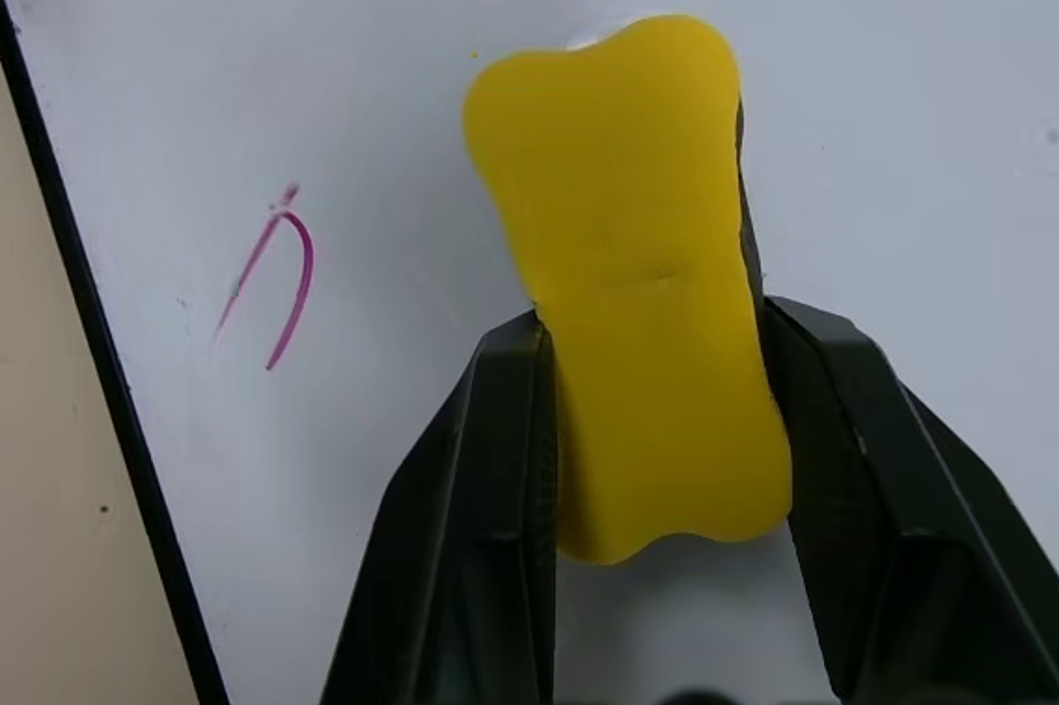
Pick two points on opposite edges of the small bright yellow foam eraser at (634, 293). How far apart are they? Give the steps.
Actual size ≈ 5.9 cm
Edges: (591, 47), (676, 533)
Size in the image = √((676 - 591)² + (533 - 47)²) = 493 px
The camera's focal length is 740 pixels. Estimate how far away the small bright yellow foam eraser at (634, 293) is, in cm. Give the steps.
Depth = focal length × actual size / size in the image = 740 × 5.9 / 493 = 8.9 cm
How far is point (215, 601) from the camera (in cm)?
12.5
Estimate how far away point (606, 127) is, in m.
0.090
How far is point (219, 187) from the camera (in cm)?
14.0
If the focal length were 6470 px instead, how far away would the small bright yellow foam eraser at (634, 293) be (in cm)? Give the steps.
Depth = focal length × actual size / size in the image = 6470 × 5.9 / 493 = 77.4 cm
